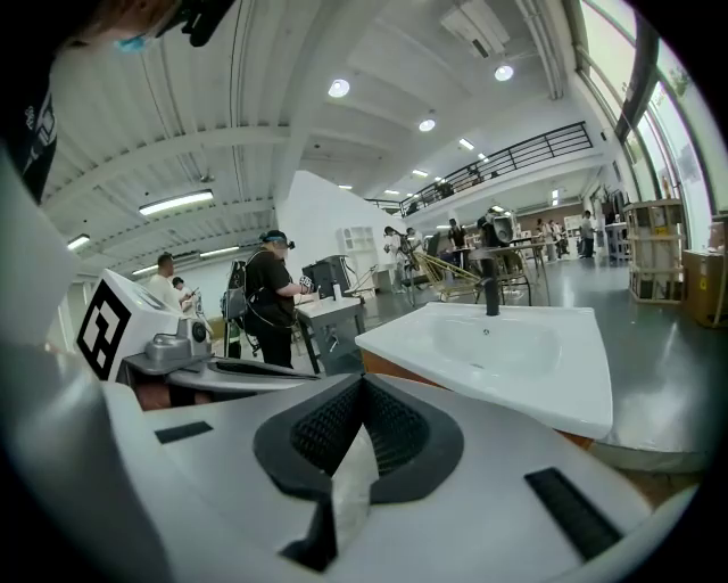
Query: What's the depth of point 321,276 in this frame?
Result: 2943 mm
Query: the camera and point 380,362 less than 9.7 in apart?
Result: no
